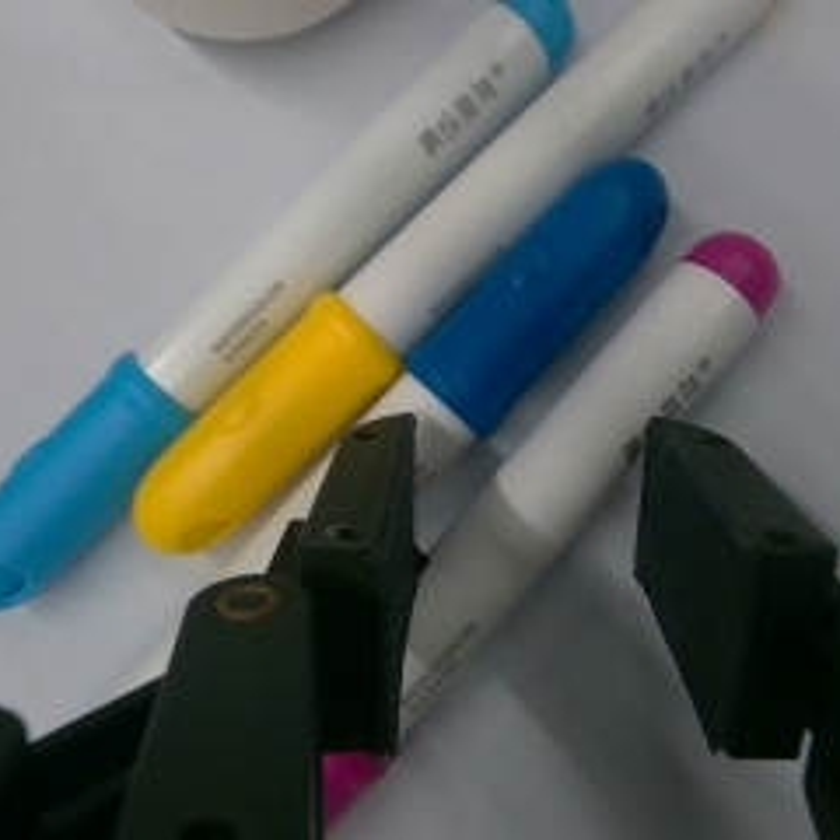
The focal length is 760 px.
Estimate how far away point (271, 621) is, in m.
0.064
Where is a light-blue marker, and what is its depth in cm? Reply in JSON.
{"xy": [253, 299], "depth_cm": 11.8}
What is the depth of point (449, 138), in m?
0.119
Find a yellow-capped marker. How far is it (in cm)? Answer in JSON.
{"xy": [274, 411], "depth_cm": 11.3}
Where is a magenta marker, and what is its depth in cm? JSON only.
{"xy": [607, 421], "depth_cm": 10.5}
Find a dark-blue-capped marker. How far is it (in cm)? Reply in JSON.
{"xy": [526, 299], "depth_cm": 11.0}
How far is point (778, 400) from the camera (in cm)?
11.5
